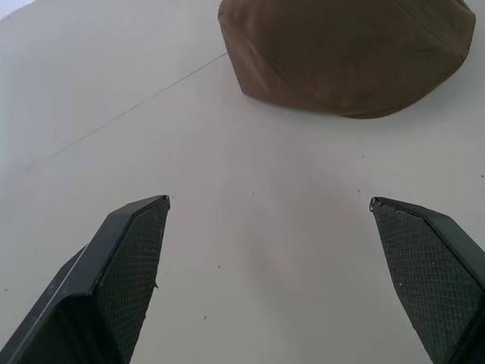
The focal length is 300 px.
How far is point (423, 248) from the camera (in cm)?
7.5
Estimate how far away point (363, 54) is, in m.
0.23
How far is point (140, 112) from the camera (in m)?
0.34
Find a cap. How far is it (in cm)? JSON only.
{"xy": [348, 50], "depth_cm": 23.5}
